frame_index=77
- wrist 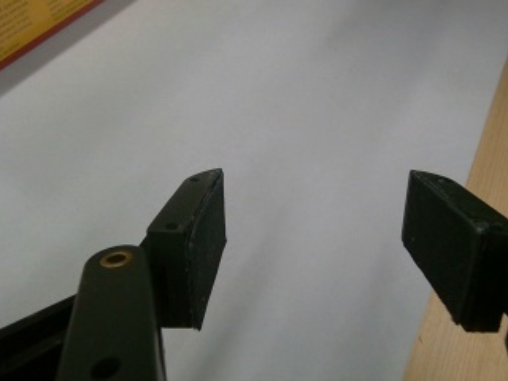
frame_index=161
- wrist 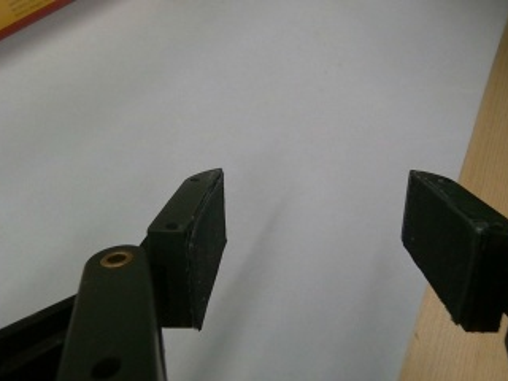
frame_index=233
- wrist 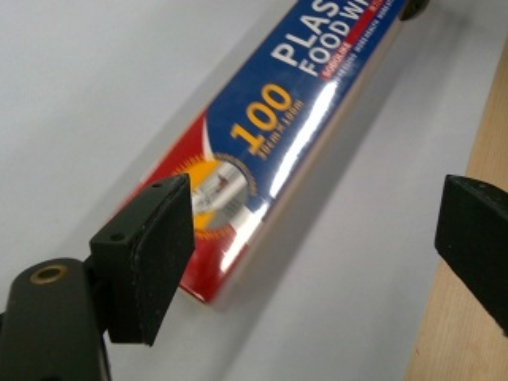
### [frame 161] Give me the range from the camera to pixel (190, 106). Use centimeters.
19.4 cm.

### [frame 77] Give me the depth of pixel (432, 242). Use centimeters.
8.7 cm.

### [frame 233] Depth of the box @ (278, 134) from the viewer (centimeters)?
17.2 cm.

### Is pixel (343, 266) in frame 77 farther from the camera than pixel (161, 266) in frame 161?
Yep.

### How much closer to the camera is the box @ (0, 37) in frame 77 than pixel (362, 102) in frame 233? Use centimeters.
7.6 cm.

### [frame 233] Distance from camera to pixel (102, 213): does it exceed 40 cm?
Nope.

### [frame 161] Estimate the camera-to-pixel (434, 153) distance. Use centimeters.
20.2 cm.

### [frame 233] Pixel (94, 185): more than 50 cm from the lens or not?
Nope.

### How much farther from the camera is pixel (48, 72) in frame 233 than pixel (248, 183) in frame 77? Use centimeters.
6.4 cm.

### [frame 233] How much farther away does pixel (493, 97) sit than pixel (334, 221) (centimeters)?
7.9 cm.

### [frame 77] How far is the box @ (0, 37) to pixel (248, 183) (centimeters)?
14.4 cm.

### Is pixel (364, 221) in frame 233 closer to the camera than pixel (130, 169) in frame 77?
Nope.

